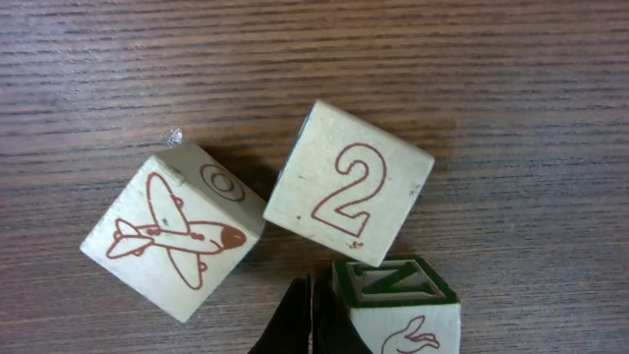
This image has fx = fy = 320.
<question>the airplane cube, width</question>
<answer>0.029 m.</answer>
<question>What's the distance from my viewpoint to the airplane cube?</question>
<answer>0.071 m.</answer>
